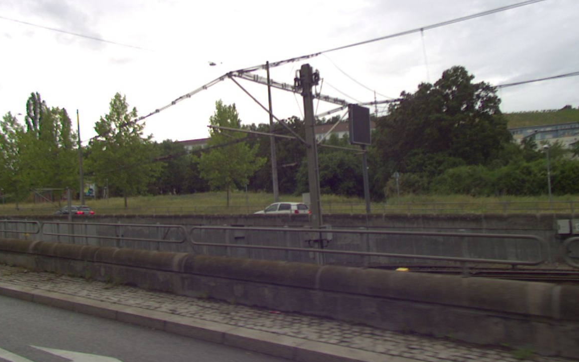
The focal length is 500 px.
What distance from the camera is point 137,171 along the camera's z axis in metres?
55.9

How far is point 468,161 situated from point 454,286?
38.1 meters

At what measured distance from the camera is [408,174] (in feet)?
156

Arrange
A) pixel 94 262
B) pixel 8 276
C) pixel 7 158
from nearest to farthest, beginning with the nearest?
1. pixel 94 262
2. pixel 8 276
3. pixel 7 158

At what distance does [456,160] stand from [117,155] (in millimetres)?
33317

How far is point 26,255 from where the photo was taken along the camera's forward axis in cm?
1048

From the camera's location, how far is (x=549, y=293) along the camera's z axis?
1245cm

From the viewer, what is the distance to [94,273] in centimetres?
878

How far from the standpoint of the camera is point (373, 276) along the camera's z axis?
1797 centimetres

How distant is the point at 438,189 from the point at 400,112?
10.8m

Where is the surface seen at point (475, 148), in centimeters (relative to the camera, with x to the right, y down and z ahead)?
(1727, -294, 4804)

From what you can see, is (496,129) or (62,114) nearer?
(496,129)

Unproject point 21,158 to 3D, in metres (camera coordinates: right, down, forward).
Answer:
(-38.20, -3.07, 69.86)

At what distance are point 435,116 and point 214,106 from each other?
20.5 m

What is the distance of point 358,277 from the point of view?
18.3 meters

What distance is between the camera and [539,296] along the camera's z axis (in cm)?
1243

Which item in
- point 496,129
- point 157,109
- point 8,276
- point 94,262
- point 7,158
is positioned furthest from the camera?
point 7,158

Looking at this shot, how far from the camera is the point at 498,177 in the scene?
139ft

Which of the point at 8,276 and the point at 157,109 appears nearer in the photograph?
the point at 8,276

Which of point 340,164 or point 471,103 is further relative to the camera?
point 340,164

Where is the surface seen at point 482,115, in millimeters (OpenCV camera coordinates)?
(18857, -6203, 50600)

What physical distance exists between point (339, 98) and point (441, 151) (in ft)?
132

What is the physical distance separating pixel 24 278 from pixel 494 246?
1685 cm
